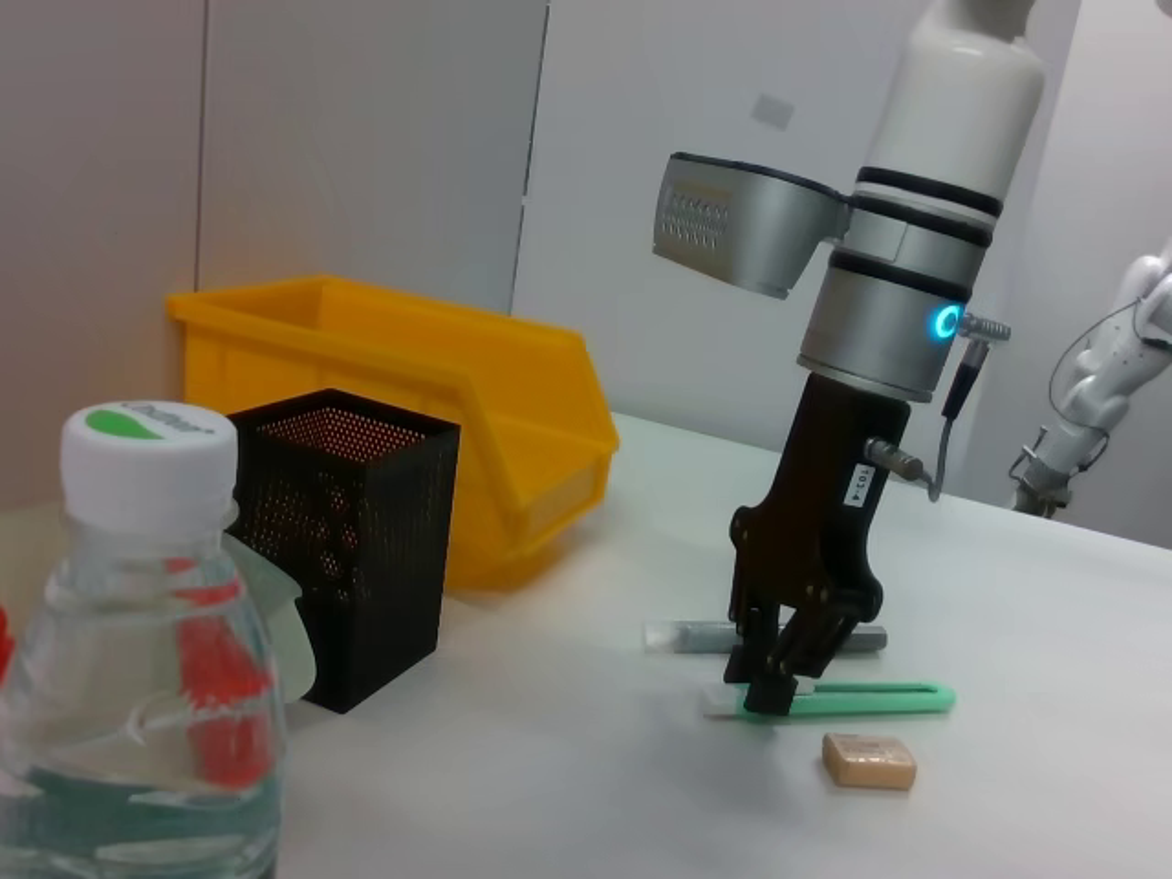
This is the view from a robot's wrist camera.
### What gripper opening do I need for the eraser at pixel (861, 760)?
Around 20 millimeters.

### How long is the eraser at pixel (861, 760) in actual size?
Around 37 millimeters.

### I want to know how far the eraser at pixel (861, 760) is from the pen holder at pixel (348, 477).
Around 233 millimeters.

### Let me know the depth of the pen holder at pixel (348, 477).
Around 422 millimeters.

